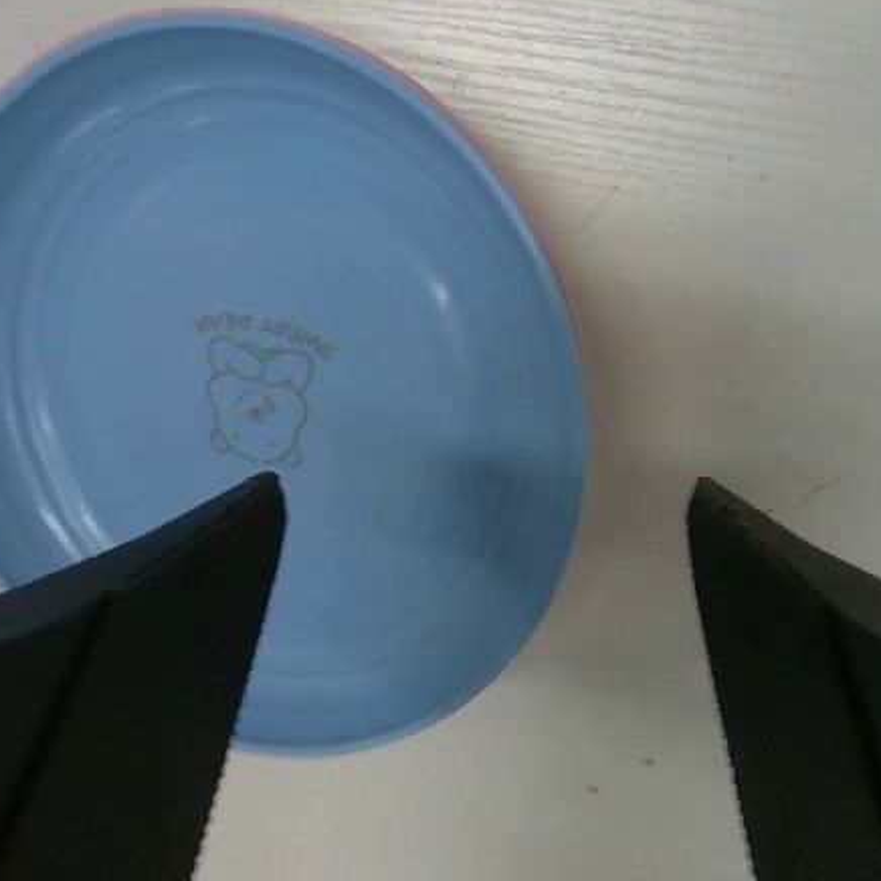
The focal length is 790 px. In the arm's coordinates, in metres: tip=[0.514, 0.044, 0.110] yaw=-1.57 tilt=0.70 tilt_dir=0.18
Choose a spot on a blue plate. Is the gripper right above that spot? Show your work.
Blue plate: at (223, 255)
Going straight down, the gripper lands at: (530, 422)
Gap right in the image ≈ -0.093 m
Gap up in the image ≈ 0.042 m
Image right, in the arm's axes = (cos(yaw), sin(yaw)) = (cos(-1.57), sin(-1.57)) = (0.001, -1.000)
Image up, in the arm's axes = (-sin(yaw), cos(yaw)) = (1.000, 0.001)
Move = gap right × image right + gap up × image up = -0.093 × (0.001, -1.000) + 0.042 × (1.000, 0.001) = (0.042, 0.093) m
New position = tip + move = (0.514, 0.044) + (0.042, 0.093) = (0.556, 0.137) m
Distance to move = √(0.042² + 0.093²) = 0.102 m
Lined up (within 0.02 m)? 0.102 ≥ 0.02, so no
